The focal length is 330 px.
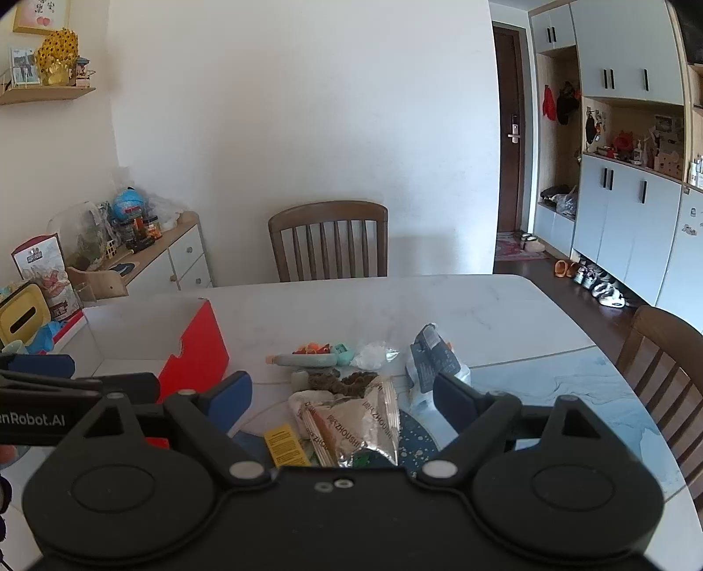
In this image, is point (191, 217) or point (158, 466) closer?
point (158, 466)

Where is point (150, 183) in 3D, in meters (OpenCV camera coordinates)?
(-0.839, -0.503, 1.169)

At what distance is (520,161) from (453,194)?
201.8 cm

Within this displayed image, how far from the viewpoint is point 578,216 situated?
2.05 m

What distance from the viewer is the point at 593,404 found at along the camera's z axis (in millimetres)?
324

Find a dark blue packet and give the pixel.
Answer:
[433, 356]

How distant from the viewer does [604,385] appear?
0.35m

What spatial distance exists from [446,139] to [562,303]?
1484 millimetres

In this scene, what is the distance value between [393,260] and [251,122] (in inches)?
32.62

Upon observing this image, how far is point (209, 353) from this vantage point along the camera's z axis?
414 millimetres

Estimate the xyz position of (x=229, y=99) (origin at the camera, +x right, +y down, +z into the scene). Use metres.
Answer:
(-0.449, -0.776, 1.036)

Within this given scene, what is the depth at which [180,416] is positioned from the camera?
0.236ft

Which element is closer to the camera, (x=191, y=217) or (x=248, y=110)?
(x=248, y=110)

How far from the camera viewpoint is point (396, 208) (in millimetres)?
1295

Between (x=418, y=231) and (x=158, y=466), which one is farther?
(x=418, y=231)

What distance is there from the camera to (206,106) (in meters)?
1.04

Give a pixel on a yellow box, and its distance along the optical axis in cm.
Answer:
(286, 445), 30.4 cm

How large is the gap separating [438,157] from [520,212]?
217.1 centimetres

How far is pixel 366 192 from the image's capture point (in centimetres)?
125.9
